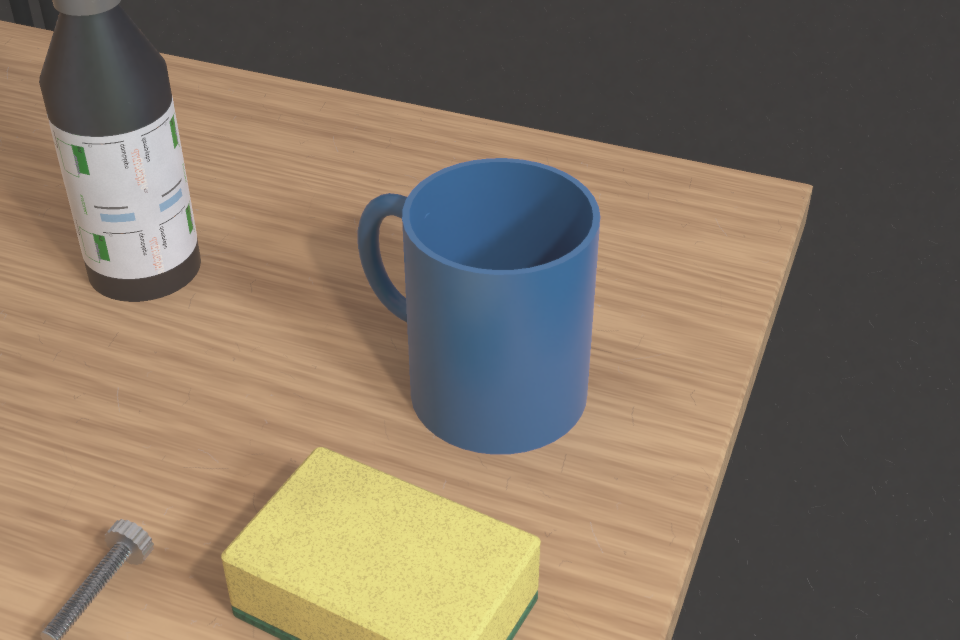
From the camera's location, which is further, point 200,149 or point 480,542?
point 200,149

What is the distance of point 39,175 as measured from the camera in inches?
29.35

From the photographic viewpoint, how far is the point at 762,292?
66.5 centimetres

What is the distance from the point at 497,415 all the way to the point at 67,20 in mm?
259

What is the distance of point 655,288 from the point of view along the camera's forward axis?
66.8cm

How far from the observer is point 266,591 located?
486 millimetres

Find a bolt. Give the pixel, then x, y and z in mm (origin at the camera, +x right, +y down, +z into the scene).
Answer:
[122, 550], at (-143, 92, 522)

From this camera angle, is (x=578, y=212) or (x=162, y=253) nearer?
(x=578, y=212)

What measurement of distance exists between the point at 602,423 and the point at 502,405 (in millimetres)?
59

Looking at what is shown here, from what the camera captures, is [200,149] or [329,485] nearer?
[329,485]

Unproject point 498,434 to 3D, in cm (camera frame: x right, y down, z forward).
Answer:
(0.8, 5.0, 57.1)

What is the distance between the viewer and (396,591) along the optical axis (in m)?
0.475

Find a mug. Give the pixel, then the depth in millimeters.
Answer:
(493, 324), 529 millimeters

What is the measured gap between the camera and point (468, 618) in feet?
1.530

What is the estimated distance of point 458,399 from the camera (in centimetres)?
56.3

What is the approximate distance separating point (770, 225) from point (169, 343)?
0.324 meters

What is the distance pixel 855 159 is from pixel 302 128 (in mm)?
1428

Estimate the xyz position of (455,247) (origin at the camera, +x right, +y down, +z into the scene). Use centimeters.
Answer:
(-1.1, -3.3, 59.6)

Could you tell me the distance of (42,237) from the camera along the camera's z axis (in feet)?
2.299
